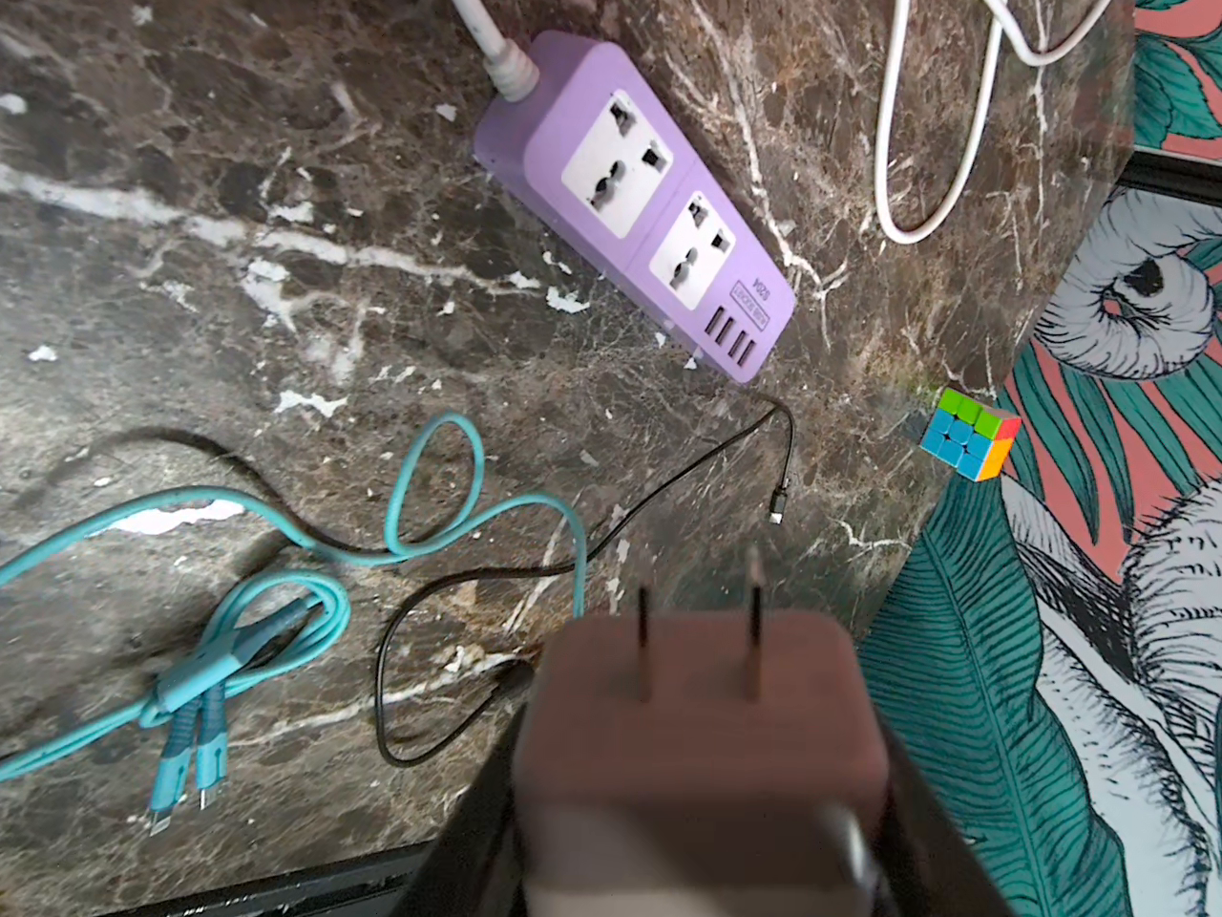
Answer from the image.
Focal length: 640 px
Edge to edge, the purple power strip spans 52 mm.
